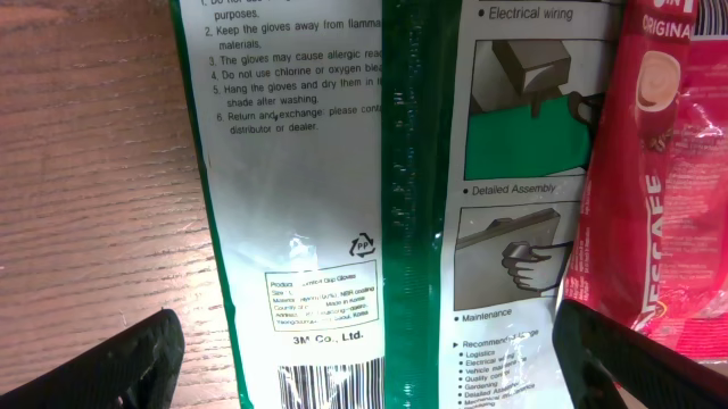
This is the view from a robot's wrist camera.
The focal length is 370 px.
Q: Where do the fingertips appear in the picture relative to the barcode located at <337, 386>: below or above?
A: above
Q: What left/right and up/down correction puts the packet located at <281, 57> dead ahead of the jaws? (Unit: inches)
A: left by 0.8 in; up by 2.6 in
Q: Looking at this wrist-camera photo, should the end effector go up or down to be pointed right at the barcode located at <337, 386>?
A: down
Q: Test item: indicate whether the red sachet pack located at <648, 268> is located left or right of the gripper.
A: right
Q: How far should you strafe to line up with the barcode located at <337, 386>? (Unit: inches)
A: left by 0.3 in
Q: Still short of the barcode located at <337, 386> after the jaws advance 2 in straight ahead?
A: no
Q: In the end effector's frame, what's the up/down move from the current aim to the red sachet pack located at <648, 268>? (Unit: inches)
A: up by 0.4 in
